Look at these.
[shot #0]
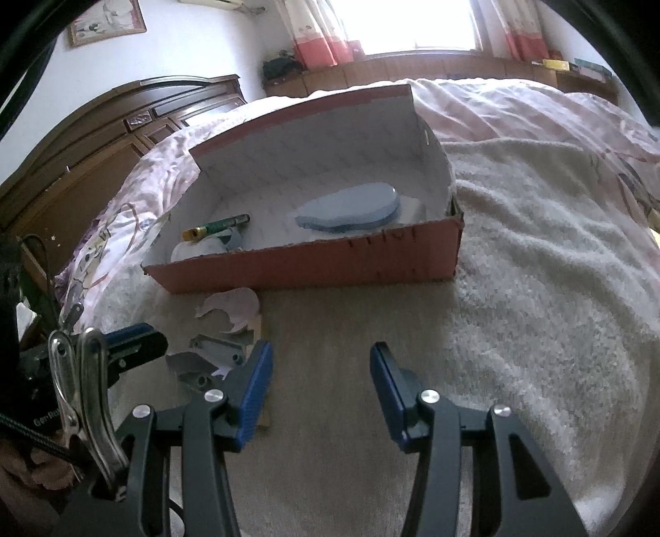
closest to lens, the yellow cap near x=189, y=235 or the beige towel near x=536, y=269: beige towel
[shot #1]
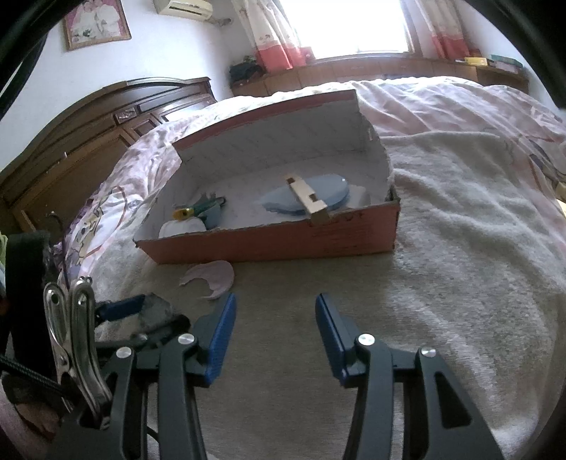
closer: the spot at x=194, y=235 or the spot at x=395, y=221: spot at x=395, y=221
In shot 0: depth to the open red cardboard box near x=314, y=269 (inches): 6.5
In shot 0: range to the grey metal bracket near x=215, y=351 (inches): 7.0
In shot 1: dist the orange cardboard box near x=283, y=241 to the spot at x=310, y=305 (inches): 2.1
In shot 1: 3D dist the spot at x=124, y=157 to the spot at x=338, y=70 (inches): 84.3
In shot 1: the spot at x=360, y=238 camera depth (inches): 6.0
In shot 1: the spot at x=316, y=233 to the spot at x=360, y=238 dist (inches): 1.4
